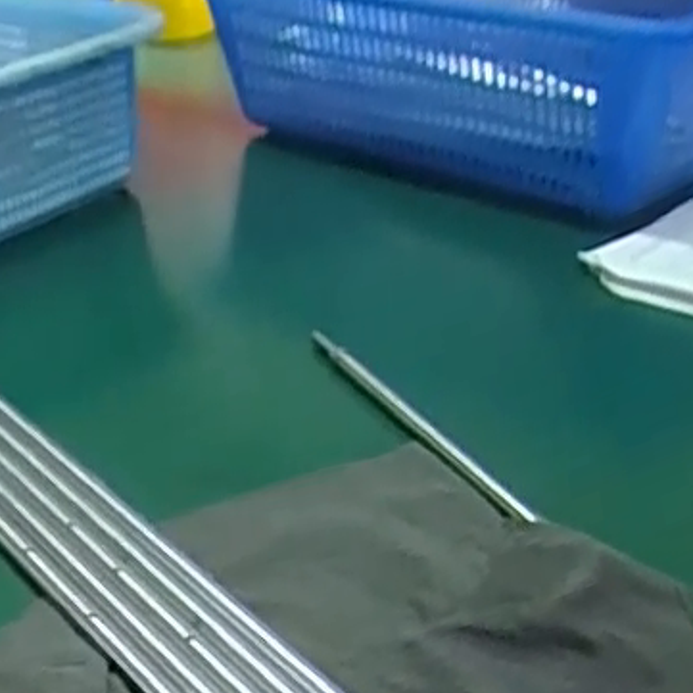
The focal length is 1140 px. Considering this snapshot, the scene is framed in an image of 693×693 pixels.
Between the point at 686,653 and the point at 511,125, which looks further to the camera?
the point at 511,125

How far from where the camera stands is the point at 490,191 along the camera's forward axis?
0.612 meters

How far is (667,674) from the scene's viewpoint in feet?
0.946

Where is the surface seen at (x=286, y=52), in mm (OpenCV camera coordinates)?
(-34, -168, 669)

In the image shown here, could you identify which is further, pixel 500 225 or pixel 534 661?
pixel 500 225

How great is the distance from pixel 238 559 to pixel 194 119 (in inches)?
18.89

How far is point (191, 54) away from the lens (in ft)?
2.978

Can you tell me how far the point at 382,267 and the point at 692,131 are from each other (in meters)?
0.172

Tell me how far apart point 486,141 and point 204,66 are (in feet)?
1.234

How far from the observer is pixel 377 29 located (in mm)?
618

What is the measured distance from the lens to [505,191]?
1.986ft

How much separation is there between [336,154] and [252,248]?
0.272 ft

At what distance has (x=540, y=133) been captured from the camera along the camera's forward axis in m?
0.589

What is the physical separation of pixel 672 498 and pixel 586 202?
16.0 centimetres

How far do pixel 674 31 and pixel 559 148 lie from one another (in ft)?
0.260

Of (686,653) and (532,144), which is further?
(532,144)

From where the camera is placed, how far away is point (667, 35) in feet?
1.783

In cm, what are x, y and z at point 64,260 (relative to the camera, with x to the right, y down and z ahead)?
(-15.4, -4.7, 62.5)

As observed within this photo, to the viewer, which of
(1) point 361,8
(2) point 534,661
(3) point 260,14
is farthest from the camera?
(3) point 260,14

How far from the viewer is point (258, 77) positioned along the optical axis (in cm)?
70.0

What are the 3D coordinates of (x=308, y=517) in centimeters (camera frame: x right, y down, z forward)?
(-1.2, 5.4, 35.8)

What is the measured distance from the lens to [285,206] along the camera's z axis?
0.691 metres

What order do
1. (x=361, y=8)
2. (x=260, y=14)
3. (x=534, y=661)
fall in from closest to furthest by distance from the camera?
1. (x=534, y=661)
2. (x=361, y=8)
3. (x=260, y=14)
